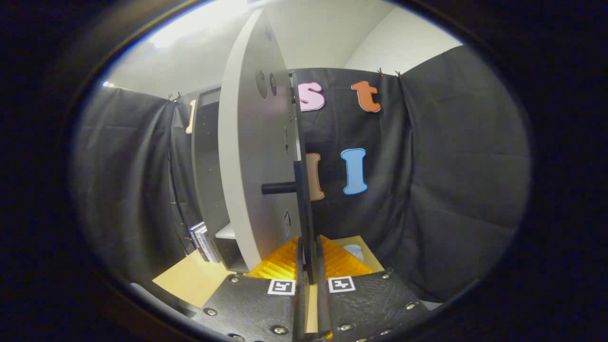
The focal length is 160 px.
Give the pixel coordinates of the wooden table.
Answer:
[190, 280]

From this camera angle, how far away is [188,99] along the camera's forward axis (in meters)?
0.697

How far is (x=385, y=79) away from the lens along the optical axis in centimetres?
73.8

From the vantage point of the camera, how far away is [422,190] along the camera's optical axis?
0.757 meters

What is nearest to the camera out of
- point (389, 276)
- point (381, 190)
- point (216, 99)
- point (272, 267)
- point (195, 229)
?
point (389, 276)

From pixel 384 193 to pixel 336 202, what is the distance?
30.5 cm

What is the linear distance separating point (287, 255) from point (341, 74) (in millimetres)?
1039

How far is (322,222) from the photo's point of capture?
0.887 meters

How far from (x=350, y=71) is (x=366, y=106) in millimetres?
300

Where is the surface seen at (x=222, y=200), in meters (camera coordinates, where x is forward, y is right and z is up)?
(0.566, -0.351, -0.108)

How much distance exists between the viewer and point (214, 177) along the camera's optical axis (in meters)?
0.527

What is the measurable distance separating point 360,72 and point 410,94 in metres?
0.358

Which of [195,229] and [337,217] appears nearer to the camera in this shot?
[195,229]

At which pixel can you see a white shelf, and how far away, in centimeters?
(226, 232), 49.5 centimeters

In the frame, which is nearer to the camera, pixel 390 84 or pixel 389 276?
pixel 389 276

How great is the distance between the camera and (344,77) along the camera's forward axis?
29.24 inches

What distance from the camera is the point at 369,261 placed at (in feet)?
1.975

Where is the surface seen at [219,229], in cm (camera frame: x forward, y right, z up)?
(51.5, -35.0, -23.9)

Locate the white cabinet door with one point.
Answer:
(247, 156)

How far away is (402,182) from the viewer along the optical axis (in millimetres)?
856
